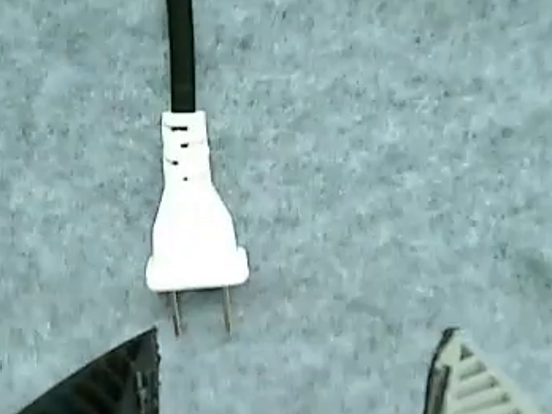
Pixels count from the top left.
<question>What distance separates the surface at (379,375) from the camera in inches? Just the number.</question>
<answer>7.4</answer>
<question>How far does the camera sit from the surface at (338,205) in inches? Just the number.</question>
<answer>6.8</answer>
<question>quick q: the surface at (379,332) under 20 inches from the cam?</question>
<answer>Yes.</answer>
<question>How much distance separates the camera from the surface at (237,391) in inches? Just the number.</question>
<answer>7.4</answer>
